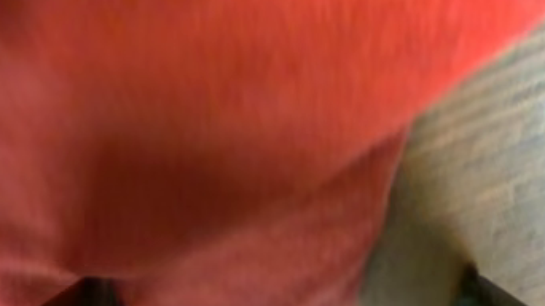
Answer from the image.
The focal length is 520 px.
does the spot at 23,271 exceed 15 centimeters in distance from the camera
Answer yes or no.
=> no
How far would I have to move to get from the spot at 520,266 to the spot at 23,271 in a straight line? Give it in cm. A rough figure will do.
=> The spot at 520,266 and the spot at 23,271 sit about 9 centimeters from each other.
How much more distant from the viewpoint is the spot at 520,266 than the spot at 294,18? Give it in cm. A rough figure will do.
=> The distance from the camera to the spot at 520,266 exceeds that to the spot at 294,18 by 2 centimeters.
